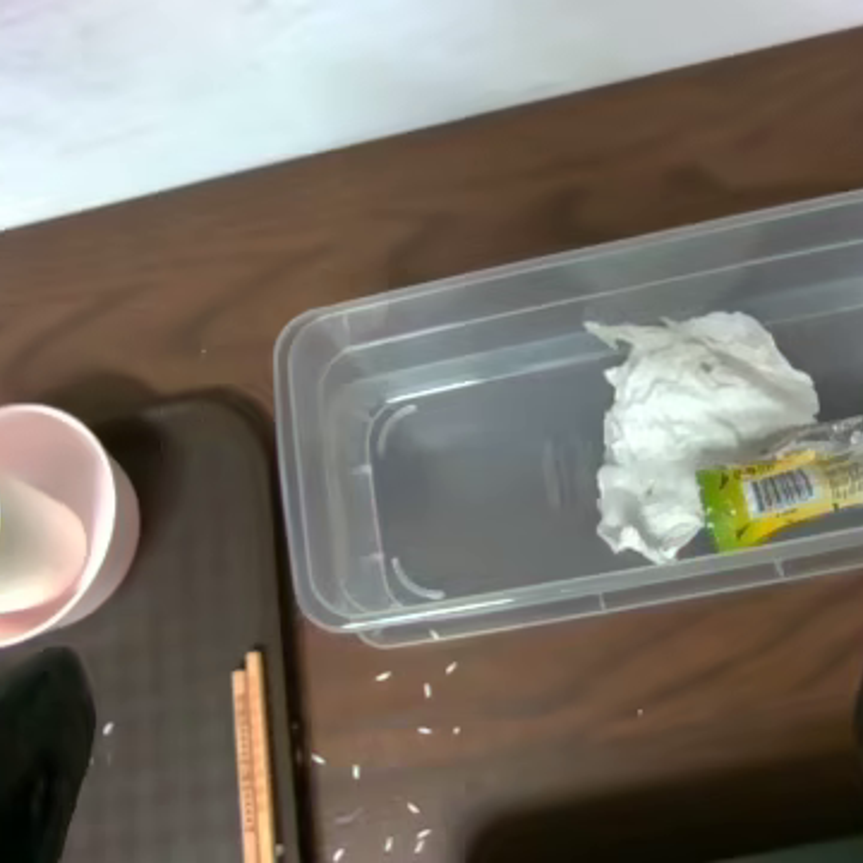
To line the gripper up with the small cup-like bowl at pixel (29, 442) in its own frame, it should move 0.224m to the left and 0.102m down.
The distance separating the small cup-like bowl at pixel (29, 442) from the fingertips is 0.379m.
